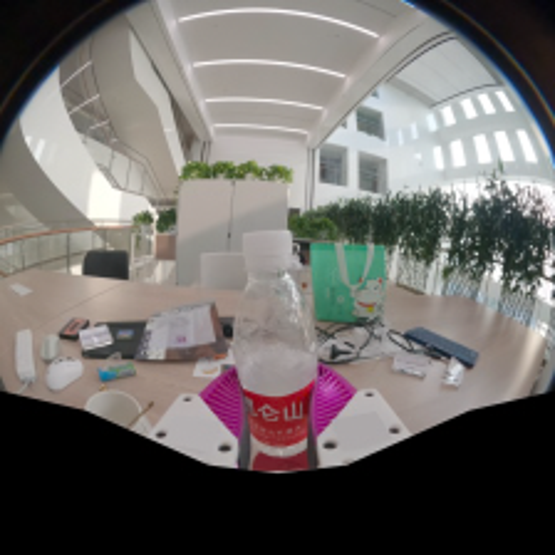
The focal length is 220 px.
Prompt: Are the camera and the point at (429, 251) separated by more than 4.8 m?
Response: no

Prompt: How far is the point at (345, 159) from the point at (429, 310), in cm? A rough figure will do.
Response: 605 cm

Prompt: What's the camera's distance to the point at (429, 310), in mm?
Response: 824 mm

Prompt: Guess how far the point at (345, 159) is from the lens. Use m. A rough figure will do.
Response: 5.52 m

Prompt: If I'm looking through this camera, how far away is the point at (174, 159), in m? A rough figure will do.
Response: 4.63 m

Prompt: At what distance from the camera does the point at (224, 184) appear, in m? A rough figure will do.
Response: 2.63 m

